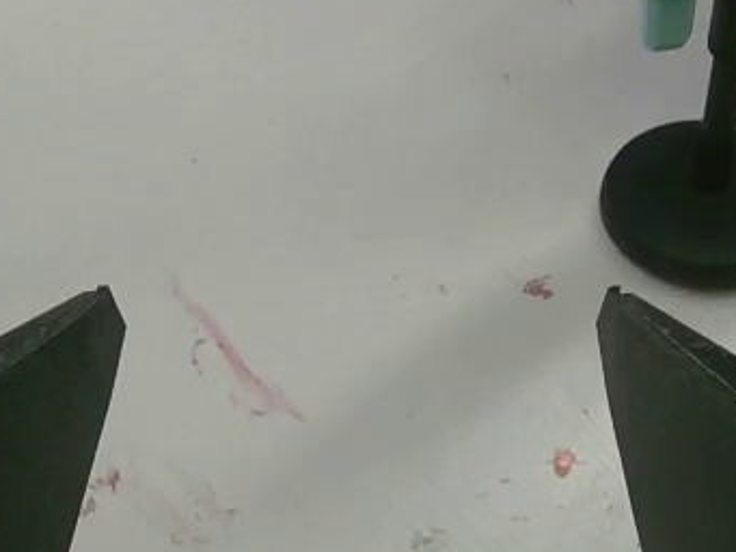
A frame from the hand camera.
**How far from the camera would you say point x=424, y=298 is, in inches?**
The camera is 17.5 inches from point x=424, y=298.

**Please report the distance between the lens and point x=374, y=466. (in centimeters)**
Its depth is about 40.0 centimeters.

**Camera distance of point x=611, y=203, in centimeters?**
It's 44.3 centimeters away.

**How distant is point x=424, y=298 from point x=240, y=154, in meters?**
Best guess: 0.149 meters.

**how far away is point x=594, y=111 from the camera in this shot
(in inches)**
It's 19.7 inches away.

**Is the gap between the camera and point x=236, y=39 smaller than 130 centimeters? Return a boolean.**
true

